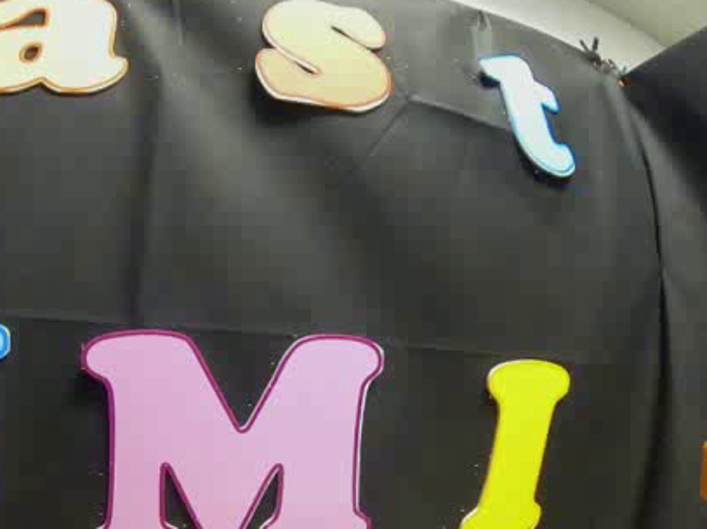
1. Can you tell me which is farther away, the spot at (372, 37) or the spot at (158, 463)?
the spot at (372, 37)
2. Which object, the spot at (518, 39) or the spot at (402, 340), has more distance to the camera?
the spot at (518, 39)
3. I'd like the distance from the camera to the spot at (249, 25). A rough figure will do.
about 76 centimetres
